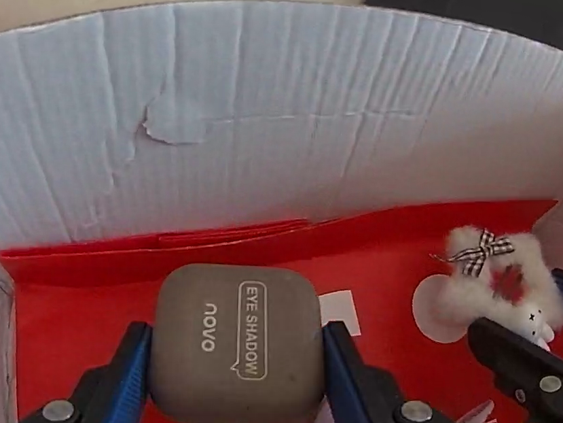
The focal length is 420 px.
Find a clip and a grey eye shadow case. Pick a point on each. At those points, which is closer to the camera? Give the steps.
Clip: pixel (501, 282), depth ≈ 13.9 cm
Grey eye shadow case: pixel (236, 343), depth ≈ 10.7 cm
Compare the depths: 10.7 < 13.9
Closer to the camera: grey eye shadow case
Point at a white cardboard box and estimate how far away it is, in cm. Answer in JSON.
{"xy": [236, 109], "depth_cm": 10.8}
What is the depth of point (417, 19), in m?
0.092
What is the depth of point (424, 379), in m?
0.150
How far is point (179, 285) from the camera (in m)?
0.118
